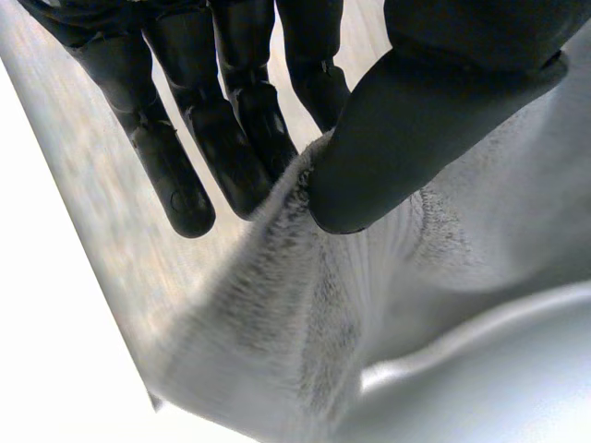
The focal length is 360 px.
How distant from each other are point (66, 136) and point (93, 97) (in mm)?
76

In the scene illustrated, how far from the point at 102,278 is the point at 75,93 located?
0.30m

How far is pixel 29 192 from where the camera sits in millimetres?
536

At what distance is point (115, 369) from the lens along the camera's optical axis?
55.2cm

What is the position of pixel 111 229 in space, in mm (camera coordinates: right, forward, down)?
(-305, 594, 8)

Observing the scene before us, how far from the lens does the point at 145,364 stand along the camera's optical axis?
0.62 m

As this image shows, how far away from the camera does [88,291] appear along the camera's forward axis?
55.9 centimetres

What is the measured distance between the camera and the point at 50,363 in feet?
1.57

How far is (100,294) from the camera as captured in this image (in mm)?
581

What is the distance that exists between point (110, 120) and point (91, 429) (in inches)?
17.66

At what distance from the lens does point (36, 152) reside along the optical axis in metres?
0.56

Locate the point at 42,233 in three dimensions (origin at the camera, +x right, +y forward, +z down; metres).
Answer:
(-0.370, 0.525, 0.014)

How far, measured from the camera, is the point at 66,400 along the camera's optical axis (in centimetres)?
47.1

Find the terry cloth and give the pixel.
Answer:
(296,313)

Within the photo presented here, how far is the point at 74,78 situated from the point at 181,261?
33.5cm

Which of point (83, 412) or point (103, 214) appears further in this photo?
point (103, 214)

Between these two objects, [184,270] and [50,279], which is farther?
[184,270]
